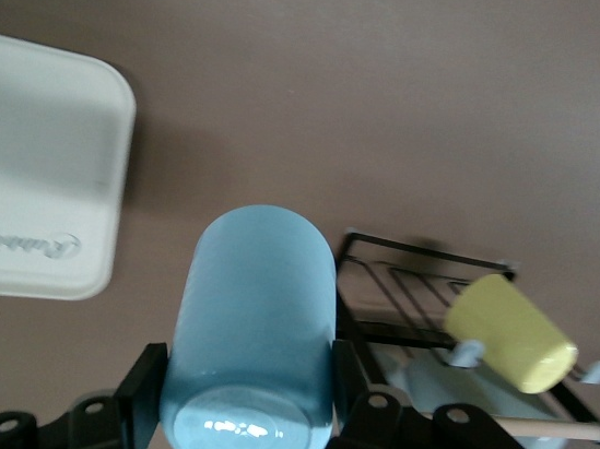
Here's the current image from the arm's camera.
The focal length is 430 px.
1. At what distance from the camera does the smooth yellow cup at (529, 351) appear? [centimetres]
approximately 34.6 centimetres
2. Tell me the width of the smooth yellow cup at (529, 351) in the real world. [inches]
approximately 2.6 inches
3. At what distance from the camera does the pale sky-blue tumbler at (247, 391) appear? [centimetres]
approximately 11.9 centimetres
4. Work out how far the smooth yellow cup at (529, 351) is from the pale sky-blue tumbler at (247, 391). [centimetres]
approximately 32.2 centimetres
